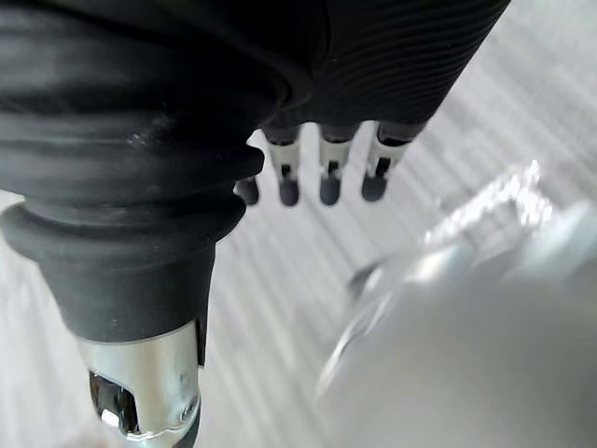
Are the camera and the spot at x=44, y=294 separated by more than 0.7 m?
yes

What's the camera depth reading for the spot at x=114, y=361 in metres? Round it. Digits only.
0.07

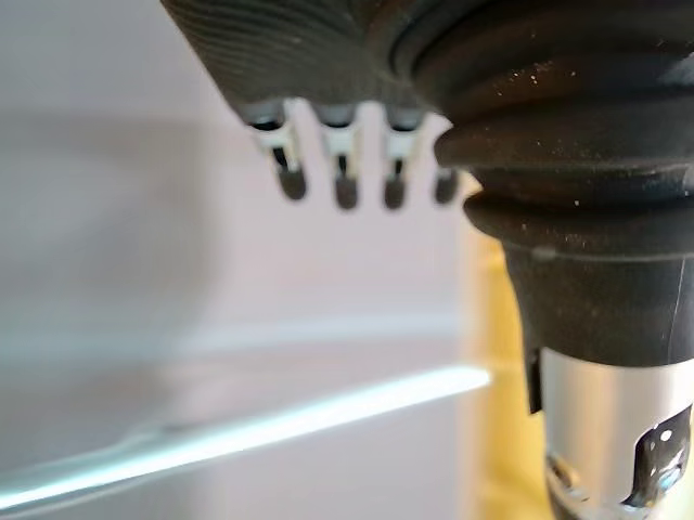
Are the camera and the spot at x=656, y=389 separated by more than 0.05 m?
yes

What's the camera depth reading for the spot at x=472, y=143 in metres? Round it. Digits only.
0.07

